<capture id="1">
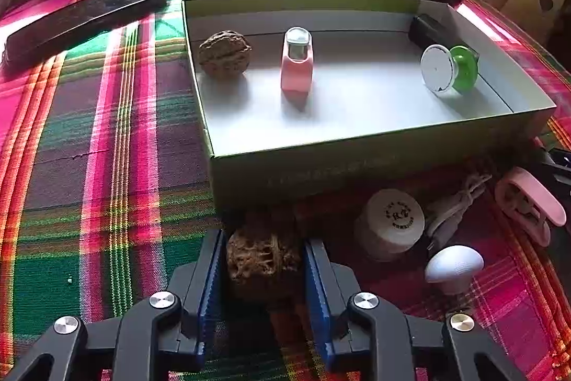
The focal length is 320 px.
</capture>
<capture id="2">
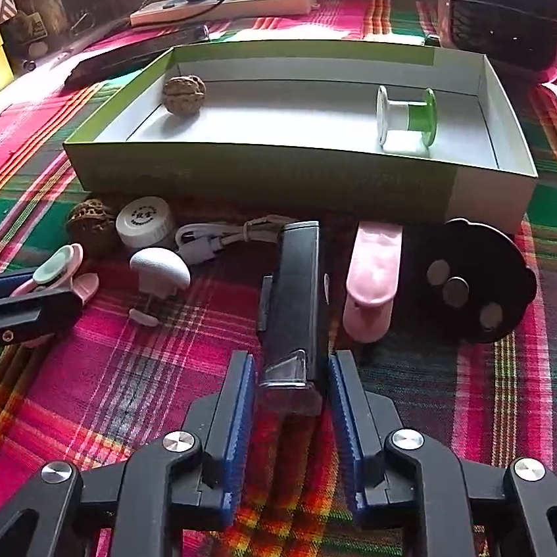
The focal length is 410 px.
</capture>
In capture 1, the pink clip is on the right.
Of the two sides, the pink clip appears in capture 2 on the right.
